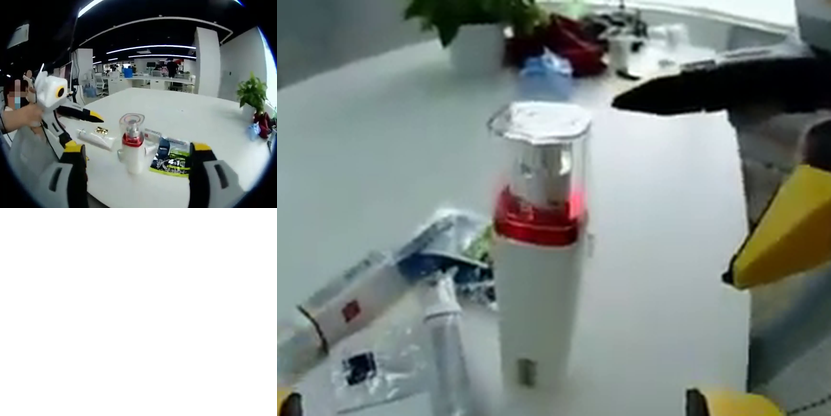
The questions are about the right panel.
[request] Depth estimate for the surface at <400, 33>, please.
A: 1187mm
B: 4792mm
C: 9630mm
D: 2384mm
[reply] D
[request] Tell me which of the surface at <421, 62> and the red-marked label at <331, 313> is more distant from the lens.
A: the surface at <421, 62>
B: the red-marked label at <331, 313>
[reply] A
[request] From the camera's point of view, which is nearer: the slim silver-grey tube at <452, 373> or the blue printed sachet at <446, 244>?
A: the blue printed sachet
B: the slim silver-grey tube
[reply] B
[request] Given the surface at <512, 269> and the surface at <600, 180>, return the one farther from the camera.
A: the surface at <600, 180>
B: the surface at <512, 269>
[reply] A
[request] Could you estimate how far the surface at <707, 276> is from the camera?
A: 1233mm
B: 334mm
C: 642mm
[reply] B
